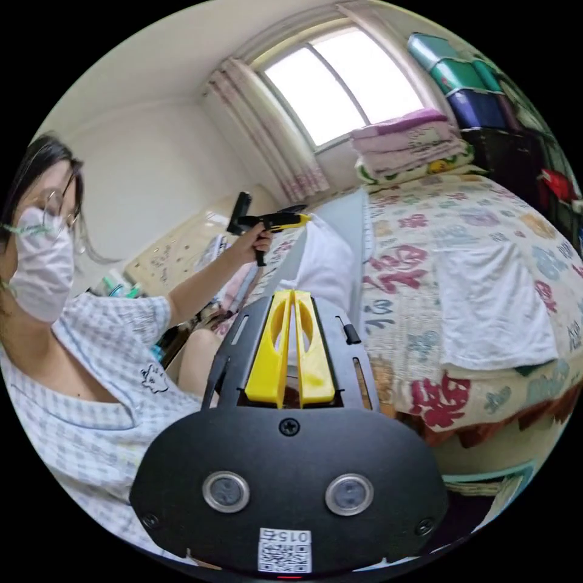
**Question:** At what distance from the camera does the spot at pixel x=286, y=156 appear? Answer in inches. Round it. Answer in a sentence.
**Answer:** The z-distance from the camera to the spot at pixel x=286, y=156 is 94 in.

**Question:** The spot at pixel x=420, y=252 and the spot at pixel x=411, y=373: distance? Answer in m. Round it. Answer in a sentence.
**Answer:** The distance separating the spot at pixel x=420, y=252 and the spot at pixel x=411, y=373 is roughly 0.59 m.

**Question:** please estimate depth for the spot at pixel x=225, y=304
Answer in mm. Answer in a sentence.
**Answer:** Seen from the camera, the spot at pixel x=225, y=304 lies at a depth of 1192 mm.

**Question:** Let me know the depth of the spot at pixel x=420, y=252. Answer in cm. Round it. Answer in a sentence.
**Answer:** From where the picture was taken, the spot at pixel x=420, y=252 is about 68 cm away.

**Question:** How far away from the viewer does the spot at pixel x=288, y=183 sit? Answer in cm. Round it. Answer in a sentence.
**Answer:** The spot at pixel x=288, y=183 sits 276 cm from the camera.

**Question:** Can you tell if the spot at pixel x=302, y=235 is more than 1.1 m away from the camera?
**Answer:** Yes.

